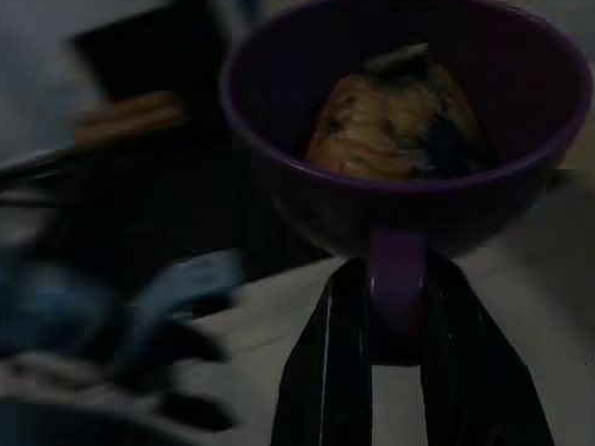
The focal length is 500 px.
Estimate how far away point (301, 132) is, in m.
0.164
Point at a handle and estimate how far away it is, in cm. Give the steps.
Pixel: (396, 259)
Endpoints: (393, 332), (398, 230)
Apparent size = sqrt((398 - 393)^2 + (332 - 230)^2) = 102 px
True size: about 2.0 cm
Distance = focal length * true size / apparent size = 500 * 2.0 / 102 = 9.8 cm
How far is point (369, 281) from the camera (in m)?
0.089
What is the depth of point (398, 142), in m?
0.135
